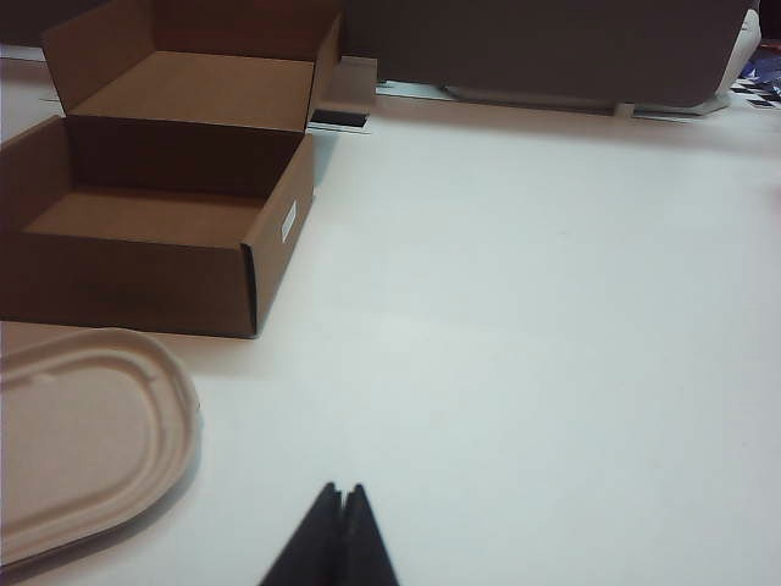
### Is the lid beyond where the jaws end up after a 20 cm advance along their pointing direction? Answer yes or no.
no

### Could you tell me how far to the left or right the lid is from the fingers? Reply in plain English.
I need to move sideways to line up with the lid, and the move is 14.3 cm to the left.

